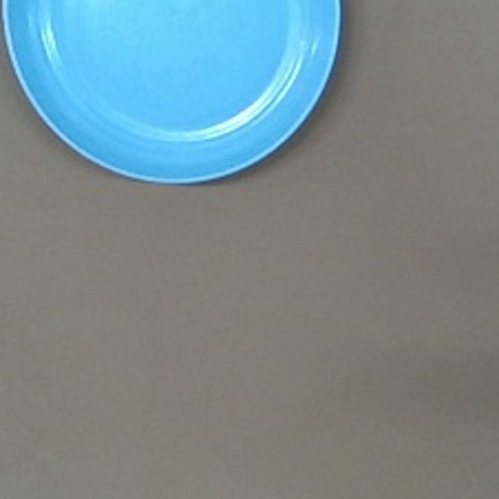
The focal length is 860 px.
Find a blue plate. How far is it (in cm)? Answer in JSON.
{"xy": [173, 5], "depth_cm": 51.7}
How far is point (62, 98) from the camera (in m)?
0.53
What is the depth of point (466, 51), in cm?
52.2
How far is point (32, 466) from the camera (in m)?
0.60
